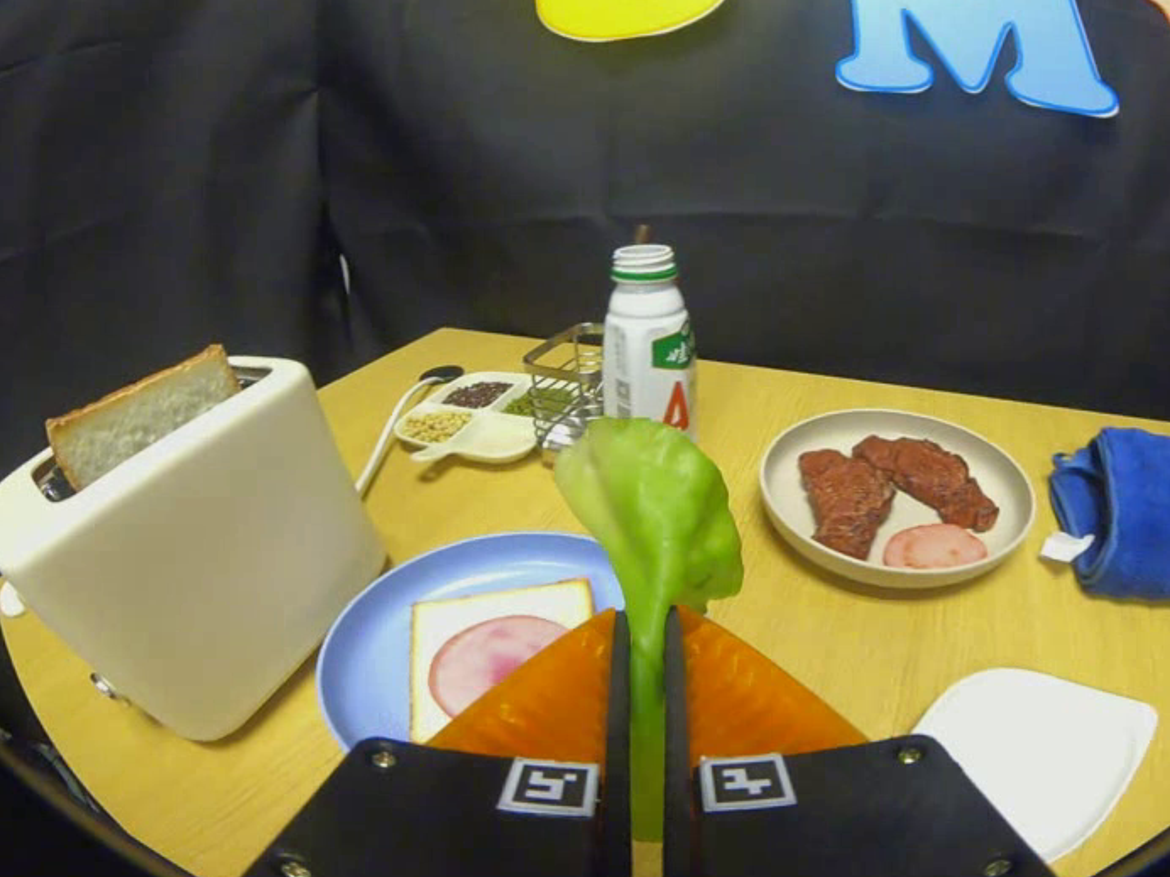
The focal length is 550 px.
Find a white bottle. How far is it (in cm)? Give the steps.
Location: (648, 342)
Edge pixels: (603, 337), (694, 341)
Apparent span = sqrt((694 - 603)^2 + (341 - 337)^2) = 91 px
Actual span: about 5.5 cm
Depth = focal length * actual span / apparent span = 550 * 5.5 / 91 = 33.2 cm
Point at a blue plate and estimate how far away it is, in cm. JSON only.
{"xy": [374, 637], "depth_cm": 24.0}
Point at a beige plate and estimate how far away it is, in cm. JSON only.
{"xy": [1006, 519], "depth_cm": 31.3}
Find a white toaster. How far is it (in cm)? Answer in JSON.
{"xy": [205, 561], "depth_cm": 17.6}
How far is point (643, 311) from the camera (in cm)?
31.8
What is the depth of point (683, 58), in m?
0.538
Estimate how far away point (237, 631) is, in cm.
18.7
